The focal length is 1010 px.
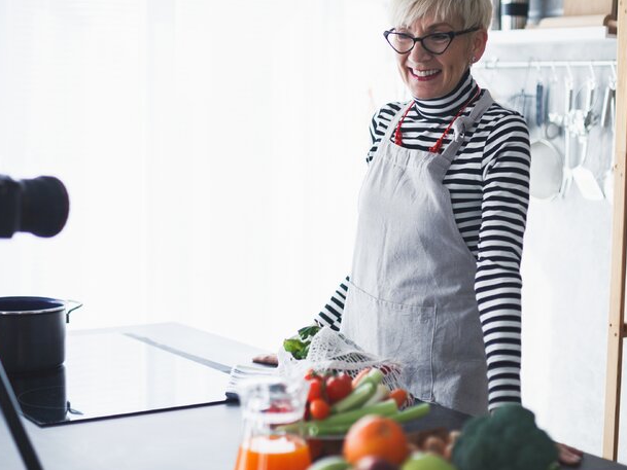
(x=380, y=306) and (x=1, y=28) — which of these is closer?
(x=380, y=306)

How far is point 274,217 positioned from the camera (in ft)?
13.8

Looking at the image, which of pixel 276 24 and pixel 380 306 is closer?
pixel 380 306

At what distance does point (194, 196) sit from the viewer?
4003mm

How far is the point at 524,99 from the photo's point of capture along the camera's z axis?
3.65 m

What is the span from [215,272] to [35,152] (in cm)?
89

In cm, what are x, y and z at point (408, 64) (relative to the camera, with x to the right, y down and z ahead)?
(20, -36, 212)

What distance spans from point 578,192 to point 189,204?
1.49 meters

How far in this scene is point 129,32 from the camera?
3.78 m

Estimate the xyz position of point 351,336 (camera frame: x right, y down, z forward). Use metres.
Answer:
(0.09, 0.23, 2.25)

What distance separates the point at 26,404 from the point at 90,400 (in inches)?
4.4

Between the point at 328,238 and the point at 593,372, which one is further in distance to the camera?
the point at 328,238

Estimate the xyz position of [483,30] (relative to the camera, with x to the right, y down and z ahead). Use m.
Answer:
(0.36, -0.43, 2.12)

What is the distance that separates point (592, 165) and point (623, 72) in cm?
69

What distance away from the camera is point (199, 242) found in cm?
404

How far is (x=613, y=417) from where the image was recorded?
287cm

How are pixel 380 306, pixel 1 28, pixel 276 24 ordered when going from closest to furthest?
pixel 380 306, pixel 1 28, pixel 276 24

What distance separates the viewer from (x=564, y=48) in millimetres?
3530

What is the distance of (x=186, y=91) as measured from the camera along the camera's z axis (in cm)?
394

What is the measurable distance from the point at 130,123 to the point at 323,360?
234 cm

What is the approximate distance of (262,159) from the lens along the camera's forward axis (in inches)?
164

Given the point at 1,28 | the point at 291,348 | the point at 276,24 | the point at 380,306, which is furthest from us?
the point at 276,24

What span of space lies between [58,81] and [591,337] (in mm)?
2111
